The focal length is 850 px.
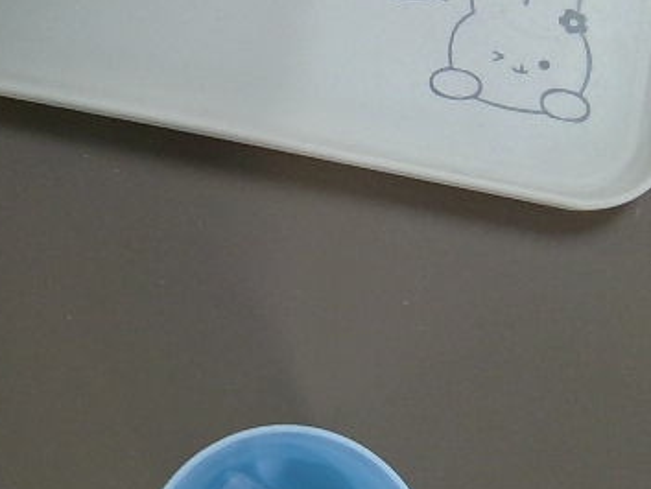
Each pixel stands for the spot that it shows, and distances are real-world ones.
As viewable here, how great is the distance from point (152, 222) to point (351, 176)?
0.075 m

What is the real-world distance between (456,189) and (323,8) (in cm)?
8.5

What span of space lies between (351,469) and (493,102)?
0.509ft

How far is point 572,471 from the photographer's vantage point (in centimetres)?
30.5

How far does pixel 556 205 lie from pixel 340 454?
5.25 inches

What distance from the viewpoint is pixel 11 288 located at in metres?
0.299

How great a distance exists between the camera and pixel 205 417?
0.971ft

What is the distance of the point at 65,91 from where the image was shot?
0.314 meters

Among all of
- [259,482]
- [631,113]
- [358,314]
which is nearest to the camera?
[259,482]

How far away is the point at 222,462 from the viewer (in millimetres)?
246

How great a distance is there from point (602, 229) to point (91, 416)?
0.647 ft

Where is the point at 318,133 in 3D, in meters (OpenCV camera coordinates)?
(-0.003, -0.041, 0.321)

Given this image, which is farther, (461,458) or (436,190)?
(436,190)

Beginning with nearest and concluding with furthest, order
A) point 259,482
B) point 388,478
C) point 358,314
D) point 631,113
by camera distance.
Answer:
point 388,478, point 259,482, point 358,314, point 631,113

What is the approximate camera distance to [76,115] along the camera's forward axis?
315 millimetres

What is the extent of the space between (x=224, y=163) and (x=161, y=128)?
27 mm

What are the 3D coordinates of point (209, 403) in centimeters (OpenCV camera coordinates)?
(-4.1, 5.6, 29.7)

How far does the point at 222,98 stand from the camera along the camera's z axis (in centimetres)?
32.0

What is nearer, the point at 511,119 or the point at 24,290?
the point at 24,290

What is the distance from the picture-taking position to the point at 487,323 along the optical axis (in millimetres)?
313

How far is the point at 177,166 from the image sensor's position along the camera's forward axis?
31.5 cm

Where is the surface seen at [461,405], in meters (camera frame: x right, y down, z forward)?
(0.048, 0.057, 0.306)
